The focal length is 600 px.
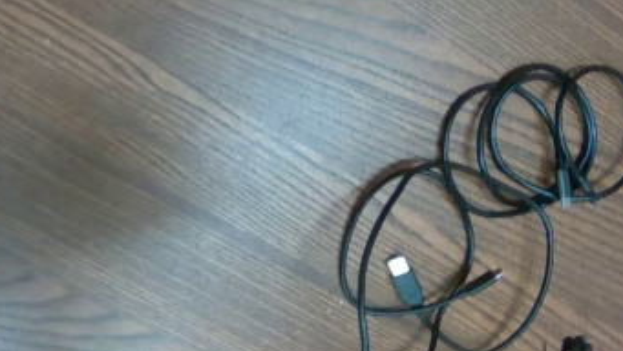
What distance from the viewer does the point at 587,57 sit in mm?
474

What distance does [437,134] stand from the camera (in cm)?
44.9

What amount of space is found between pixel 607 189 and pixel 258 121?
0.288m

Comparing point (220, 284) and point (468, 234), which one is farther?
point (468, 234)

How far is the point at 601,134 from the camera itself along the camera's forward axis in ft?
1.589

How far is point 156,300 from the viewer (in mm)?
408

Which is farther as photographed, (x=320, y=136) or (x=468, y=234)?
(x=468, y=234)

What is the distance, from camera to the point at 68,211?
0.387 metres

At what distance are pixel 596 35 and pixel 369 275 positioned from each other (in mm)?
257

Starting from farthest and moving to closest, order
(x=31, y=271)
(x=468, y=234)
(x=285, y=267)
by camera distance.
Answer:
(x=468, y=234)
(x=285, y=267)
(x=31, y=271)

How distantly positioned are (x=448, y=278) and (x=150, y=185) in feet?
0.769

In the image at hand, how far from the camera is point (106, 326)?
40.2 centimetres

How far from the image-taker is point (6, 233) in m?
0.379

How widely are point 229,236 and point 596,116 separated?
0.303m

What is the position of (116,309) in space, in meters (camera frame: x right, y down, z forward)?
(-0.135, 0.093, 0.402)

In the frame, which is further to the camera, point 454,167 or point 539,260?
point 539,260

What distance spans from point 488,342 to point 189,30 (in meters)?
0.329

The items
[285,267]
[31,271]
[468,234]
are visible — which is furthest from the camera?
[468,234]

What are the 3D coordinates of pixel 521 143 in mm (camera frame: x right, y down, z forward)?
(160, -25, 467)

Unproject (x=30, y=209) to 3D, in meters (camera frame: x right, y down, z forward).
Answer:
(-0.187, 0.023, 0.381)

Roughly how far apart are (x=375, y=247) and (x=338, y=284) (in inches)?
1.51

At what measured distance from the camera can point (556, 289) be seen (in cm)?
48.8

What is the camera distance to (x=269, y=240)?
1.392ft
